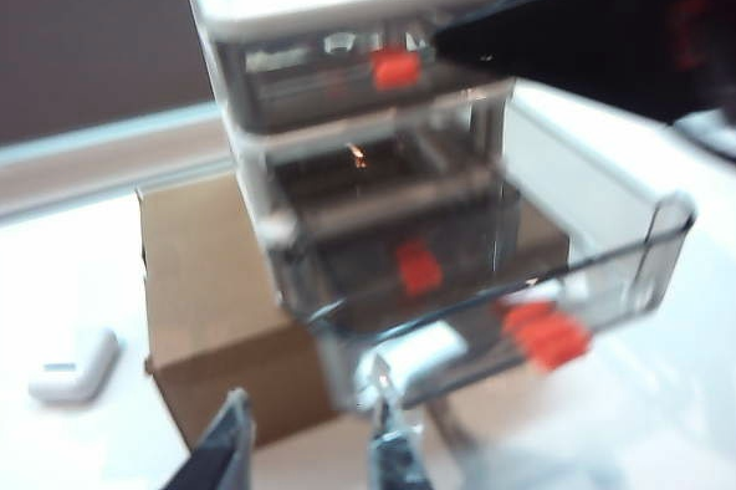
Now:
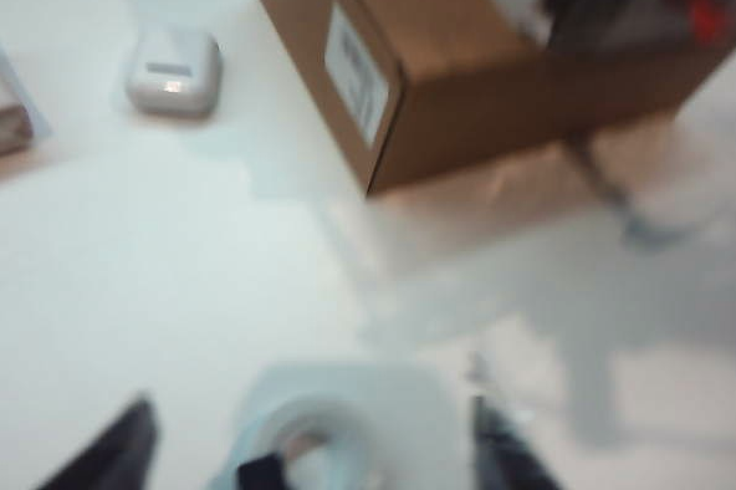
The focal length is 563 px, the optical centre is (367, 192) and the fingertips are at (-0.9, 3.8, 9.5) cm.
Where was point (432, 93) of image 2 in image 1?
[183, 374]
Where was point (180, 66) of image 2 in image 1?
[68, 364]
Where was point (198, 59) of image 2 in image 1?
[88, 354]
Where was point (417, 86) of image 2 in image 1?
[160, 372]
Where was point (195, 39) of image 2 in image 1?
[92, 337]
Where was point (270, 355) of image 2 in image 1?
out of view
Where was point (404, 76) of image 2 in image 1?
[153, 366]
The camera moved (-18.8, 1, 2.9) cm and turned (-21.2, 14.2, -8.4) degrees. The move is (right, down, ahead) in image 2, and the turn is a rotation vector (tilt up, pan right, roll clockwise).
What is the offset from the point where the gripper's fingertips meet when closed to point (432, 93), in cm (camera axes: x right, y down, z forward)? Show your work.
In image 1: (183, 374)
Lens distortion: small
Without the rotation = (183, 374) rotated by (21.2, -14.2, 8.4) degrees = (10, 126)
Parallax in x = 10 - 432 = -422 px
Pixels from centre = 10 - 367 = -357 px
Depth = (focal length × move right - pixels from centre × move ahead) / parallax = (563 × (-18.8) - (-357) × 2.9) / (-422) = (-10584.4 - (-1035.3)) / (-422) = -9549.1 / (-422) = 22.6 cm
Right of the camera = (x - centre x) × depth / focal length = (432 - 367) × 22.6 / 563 = 2.6 cm
Down from the camera = (y - centre y) × depth / focal length = (93 - 192) × 22.6 / 563 = -4.0 cm
From the fingertips = (right, down, depth) - fingertips = (2.6, -4.0, 22.6) - (-0.9, 3.8, 9.5) = (3.5, -7.8, 13.1) cm
Between the fingers? no
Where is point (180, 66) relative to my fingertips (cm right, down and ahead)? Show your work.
In image 1: (68, 364)
Lens distortion: small
Without the rotation = (68, 364) rotated by (21.2, -14.2, 8.4) degrees = (-140, 98)
Parallax in x = -140 - 180 = -320 px
Pixels from centre = -140 - 367 = -507 px
Depth = (focal length × move right - pixels from centre × move ahead) / parallax = (563 × (-18.8) - (-507) × 2.9) / (-320) = (-10584.4 - (-1470.3)) / (-320) = -9114.1 / (-320) = 28.5 cm
Right of the camera = (x - centre x) × depth / focal length = (180 - 367) × 28.5 / 563 = -9.5 cm
Down from the camera = (y - centre y) × depth / focal length = (66 - 192) × 28.5 / 563 = -6.4 cm
From the fingertips = (right, down, depth) - fingertips = (-9.5, -6.4, 28.5) - (-0.9, 3.8, 9.5) = (-8.6, -10.2, 19.0) cm
Between the fingers? no
